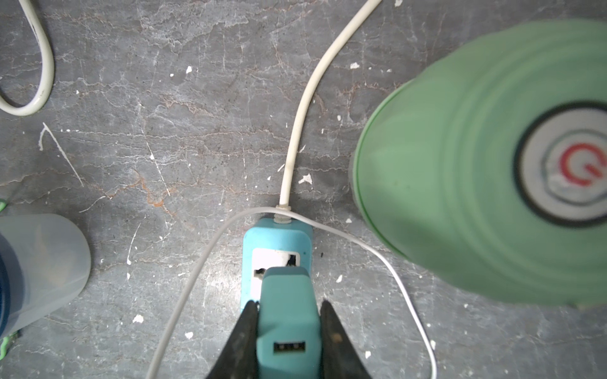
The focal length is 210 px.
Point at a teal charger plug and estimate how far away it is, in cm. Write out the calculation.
Position in the image: (277, 245)
Endpoints: (242, 263), (311, 265)
Span in pixels = sqrt((311 - 242)^2 + (265 - 263)^2) = 69 px
Real span: about 4.6 cm
Distance = focal length * real span / span in pixels = 210 * 4.6 / 69 = 14.0 cm
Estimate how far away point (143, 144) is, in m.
0.187
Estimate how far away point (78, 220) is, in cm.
20.0
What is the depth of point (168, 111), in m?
0.183
